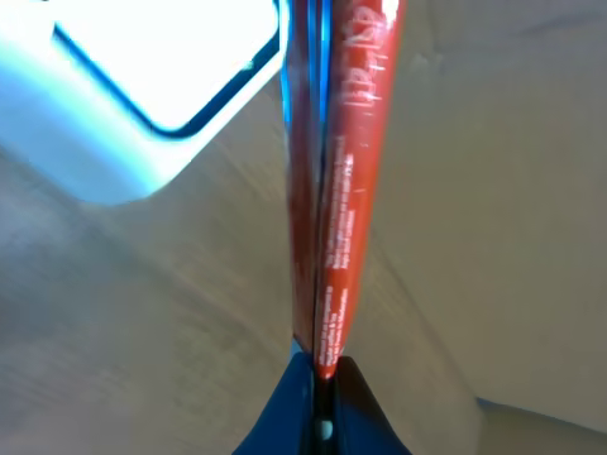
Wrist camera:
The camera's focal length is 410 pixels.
distance from camera to the surface at (46, 287) in centimetres?
Answer: 19.7 cm
checking depth order, the surface at (185, 272) or the surface at (162, 101) nearer the camera?
Answer: the surface at (162, 101)
Quick one: the surface at (392, 239) or the surface at (340, 239), which is farther out from the camera?
Answer: the surface at (392, 239)
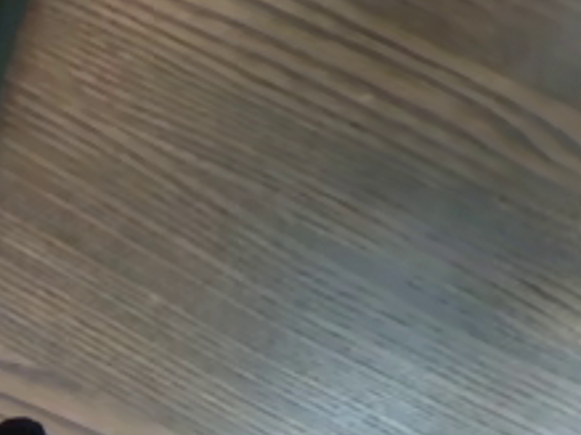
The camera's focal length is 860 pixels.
distance from camera to the surface at (484, 27) in centimetres?
Answer: 24.7 cm
Quick one: the surface at (110, 356) or the surface at (505, 348), which is farther out from the camera?
Answer: the surface at (110, 356)
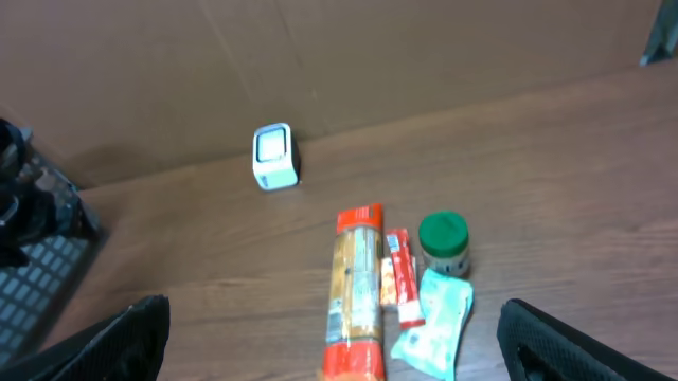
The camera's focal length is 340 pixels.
distance from camera to the surface at (590, 292) in centimetres?
Answer: 43.4 cm
Quick one: the surface at (582, 126) or the teal pouch at (433, 338), which is farther out from the camera?
Answer: the surface at (582, 126)
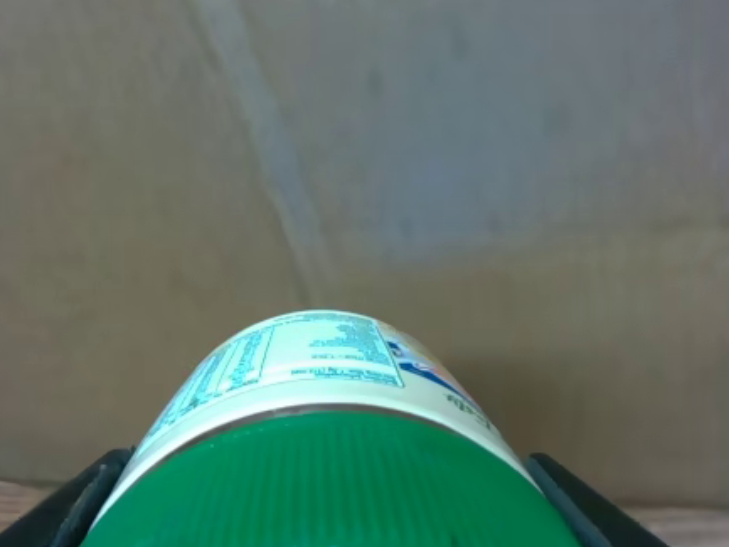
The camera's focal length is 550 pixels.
distance from camera to the surface at (465, 36) in centimetres?
Answer: 15.4 cm
Quick one: the surface at (93, 271) or the surface at (123, 492), which is farther out from the camera?
Answer: the surface at (93, 271)
